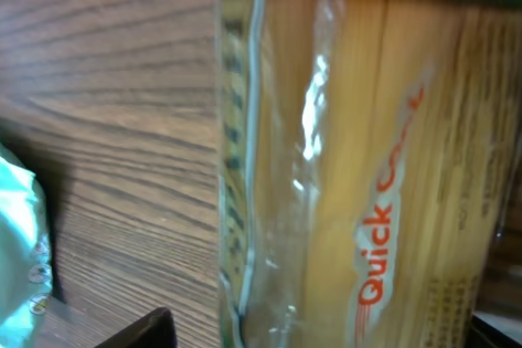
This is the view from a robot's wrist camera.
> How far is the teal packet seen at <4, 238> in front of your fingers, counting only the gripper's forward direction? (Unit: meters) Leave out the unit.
0.081
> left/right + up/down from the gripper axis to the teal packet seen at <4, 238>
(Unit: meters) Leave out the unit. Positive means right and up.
-0.154, -0.022
